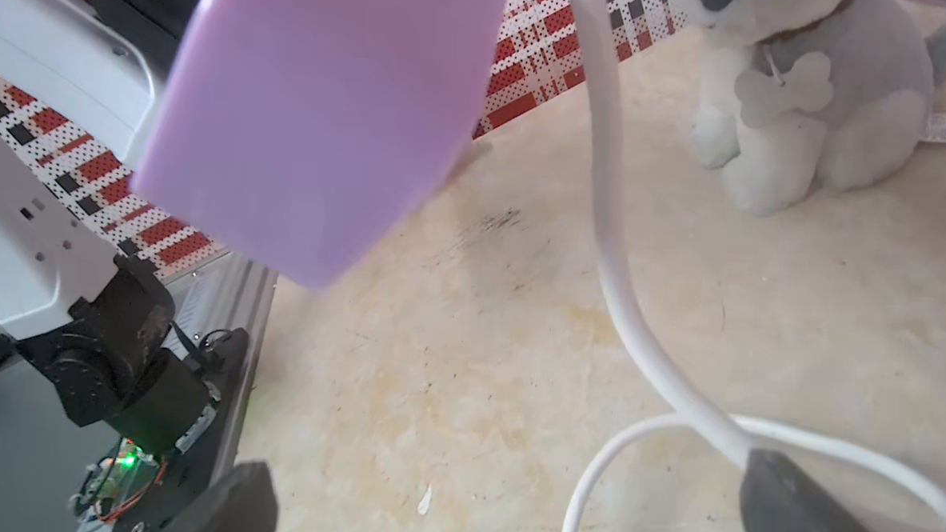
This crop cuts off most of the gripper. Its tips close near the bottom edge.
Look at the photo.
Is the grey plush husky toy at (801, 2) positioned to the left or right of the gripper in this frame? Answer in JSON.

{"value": "right"}

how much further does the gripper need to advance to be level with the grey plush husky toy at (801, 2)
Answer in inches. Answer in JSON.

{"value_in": 10.0}

